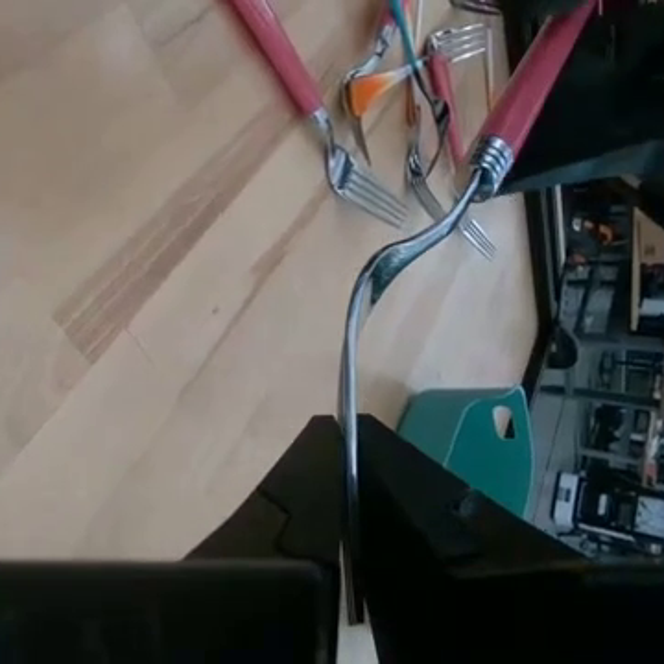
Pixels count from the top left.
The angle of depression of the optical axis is 29°.
